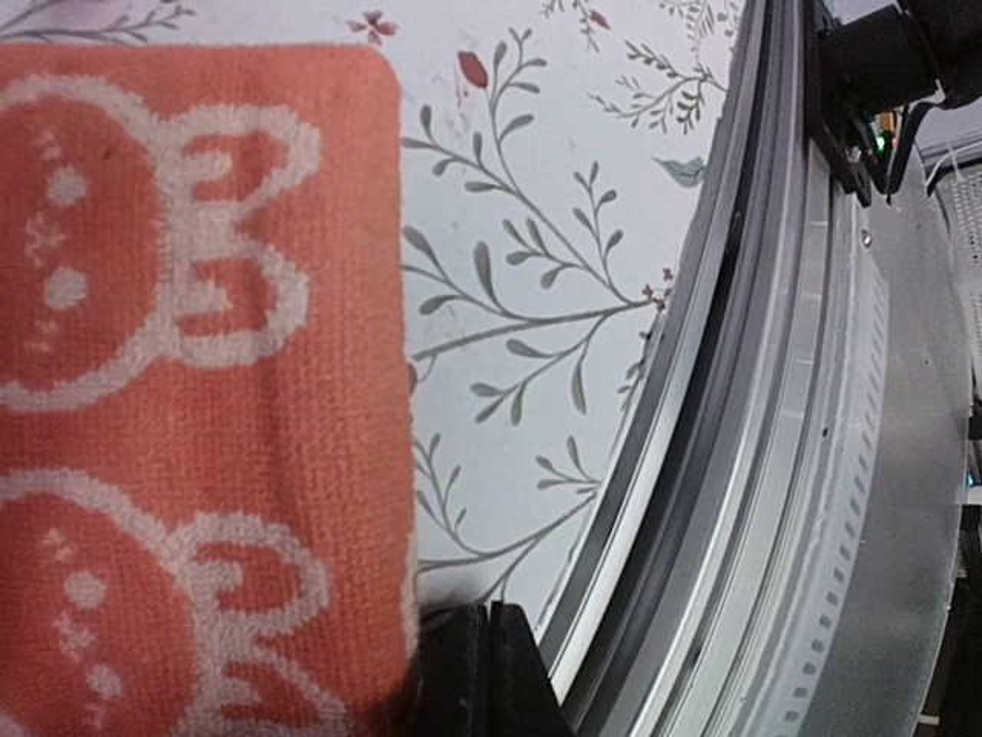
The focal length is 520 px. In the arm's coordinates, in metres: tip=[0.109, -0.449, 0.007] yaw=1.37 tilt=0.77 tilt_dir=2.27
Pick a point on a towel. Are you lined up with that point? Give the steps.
Towel: pixel (206, 459)
Going straight down, the gripper lands at: (478, 620)
Gap right in the picture ≈ -0.051 m
Gap up in the picture ≈ 0.034 m
Picture right, in the arm's axes = (cos(yaw), sin(yaw)) = (cos(1.37), sin(1.37)) = (0.199, 0.980)
Picture up, in the arm's axes = (-sin(yaw), cos(yaw)) = (-0.980, 0.199)
Move = gap right * picture right + gap up * picture up = -0.051 * (0.199, 0.980) + 0.034 * (-0.980, 0.199) = (-0.043, -0.043) m
Target = tip + move = (0.109, -0.449) + (-0.043, -0.043) = (0.066, -0.492) m
Distance to move = sqrt((-0.043)^2 + (-0.043)^2) = 0.061 m
Lined up (within 0.02 m)? 0.061 >= 0.02, so no
